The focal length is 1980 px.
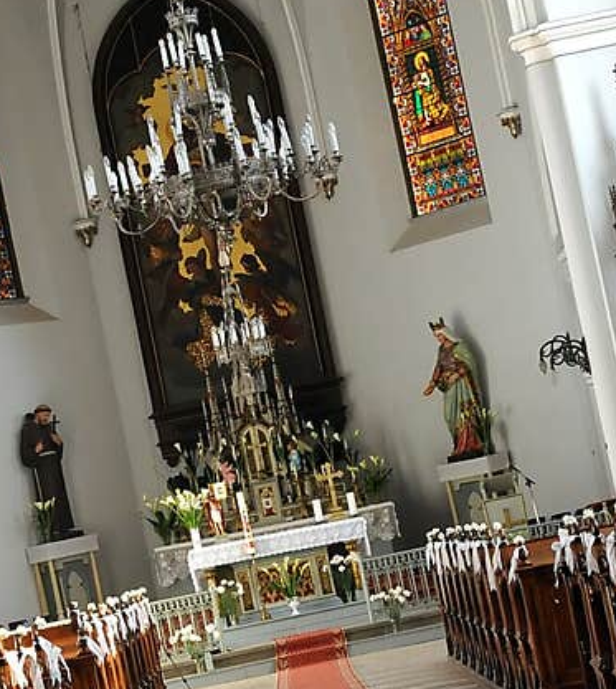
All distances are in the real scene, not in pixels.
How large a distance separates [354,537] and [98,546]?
14.0 ft

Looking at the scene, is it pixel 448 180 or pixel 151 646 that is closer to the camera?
pixel 151 646

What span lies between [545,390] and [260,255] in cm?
440

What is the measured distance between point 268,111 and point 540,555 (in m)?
12.5

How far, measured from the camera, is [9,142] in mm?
23354

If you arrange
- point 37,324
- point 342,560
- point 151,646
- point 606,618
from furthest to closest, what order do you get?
1. point 37,324
2. point 342,560
3. point 151,646
4. point 606,618

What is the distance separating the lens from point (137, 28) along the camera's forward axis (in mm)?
23953

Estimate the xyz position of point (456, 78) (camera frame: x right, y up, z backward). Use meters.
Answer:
(1.65, 2.96, -22.07)

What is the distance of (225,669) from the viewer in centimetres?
1757

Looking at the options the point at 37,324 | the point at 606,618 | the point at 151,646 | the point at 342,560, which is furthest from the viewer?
the point at 37,324

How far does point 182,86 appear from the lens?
14576 millimetres

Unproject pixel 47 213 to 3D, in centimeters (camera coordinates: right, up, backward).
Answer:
(-312, 156, -2354)

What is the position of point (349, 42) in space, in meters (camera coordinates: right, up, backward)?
(0.48, 3.50, -22.86)

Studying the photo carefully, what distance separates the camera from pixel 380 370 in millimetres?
23100

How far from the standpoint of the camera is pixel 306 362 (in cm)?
2358

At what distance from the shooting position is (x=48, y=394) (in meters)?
22.9

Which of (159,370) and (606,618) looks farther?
(159,370)

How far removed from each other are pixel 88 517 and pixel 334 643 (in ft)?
19.2

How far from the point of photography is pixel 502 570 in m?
11.4

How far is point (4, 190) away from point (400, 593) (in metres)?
7.64

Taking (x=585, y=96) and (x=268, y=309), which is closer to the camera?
(x=585, y=96)

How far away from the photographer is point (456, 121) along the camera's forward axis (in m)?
22.2

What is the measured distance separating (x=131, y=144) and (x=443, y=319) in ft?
14.8
